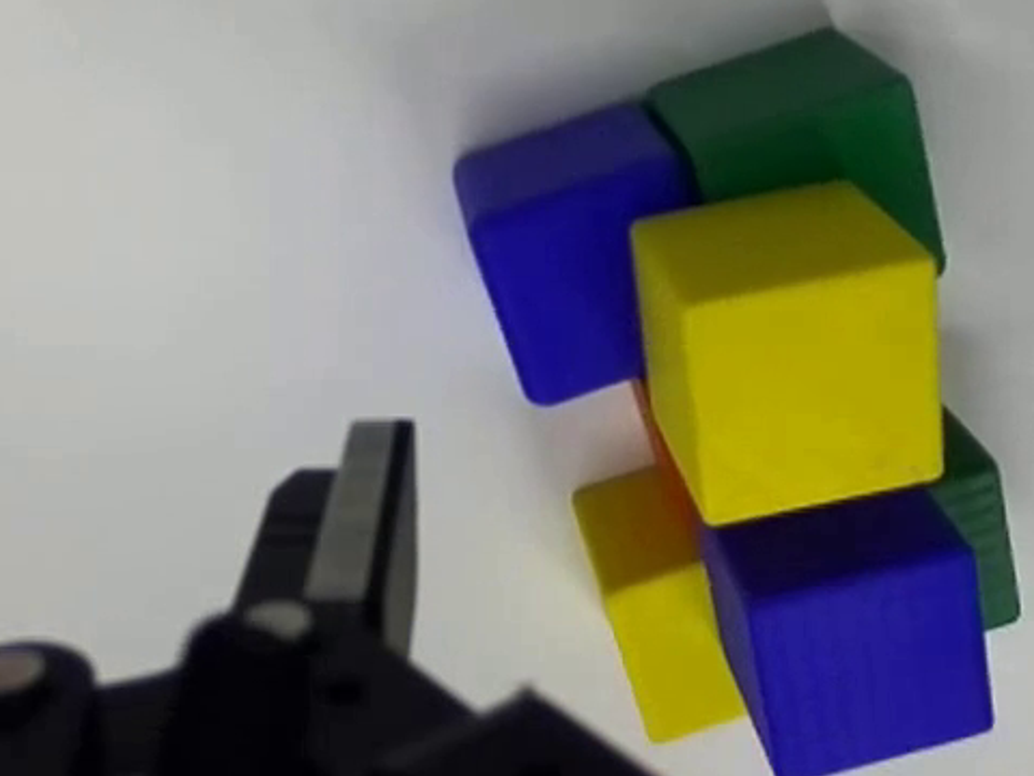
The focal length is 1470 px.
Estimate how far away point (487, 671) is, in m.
0.419
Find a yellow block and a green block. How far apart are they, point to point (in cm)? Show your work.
Yellow block: at (789, 285), depth ≈ 27.2 cm
Green block: at (789, 117), depth ≈ 31.2 cm
Difference in the image plane ≈ 3.6 cm
Depth difference = 31.2 - 27.2 = 4.0 cm
Straight-line distance = sqrt(difference in the image plane^2 + depth difference^2) = sqrt(3.6^2 + 4.0^2) = 5.4 cm
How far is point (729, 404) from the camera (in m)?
0.277
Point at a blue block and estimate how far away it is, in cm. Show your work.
Pixel: (569, 182)
Edge pixels: (553, 127), (634, 375)
Size in pixels = sqrt((634 - 553)^2 + (375 - 127)^2) = 261 px
Real size ≈ 6.0 cm
Depth = focal length * real size / size in pixels = 1470 * 6.0 / 261 = 33.8 cm
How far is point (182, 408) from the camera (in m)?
0.376
